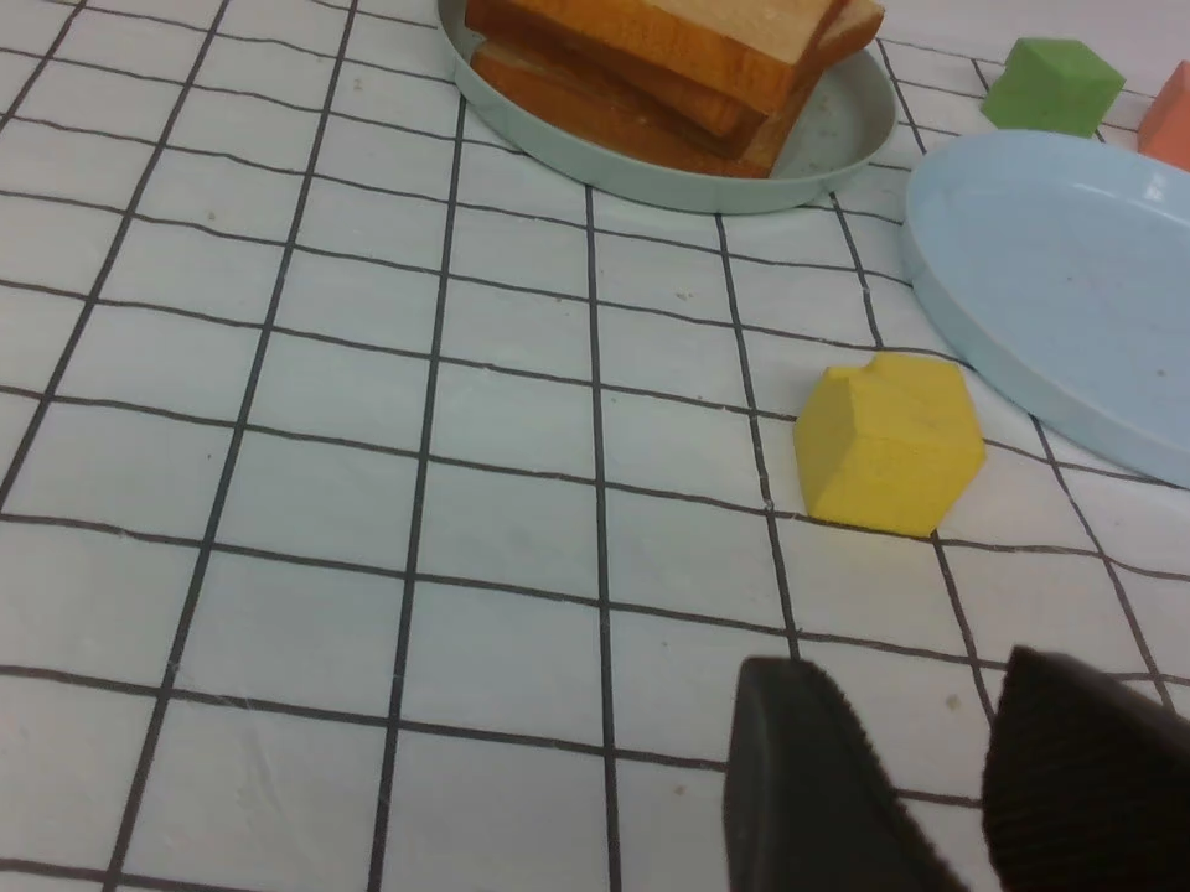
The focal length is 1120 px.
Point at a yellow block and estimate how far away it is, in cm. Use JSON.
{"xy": [888, 437], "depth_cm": 29.9}
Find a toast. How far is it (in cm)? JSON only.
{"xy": [734, 45], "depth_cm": 39.5}
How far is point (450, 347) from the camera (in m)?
0.352
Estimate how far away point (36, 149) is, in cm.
38.3
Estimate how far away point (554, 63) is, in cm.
44.5
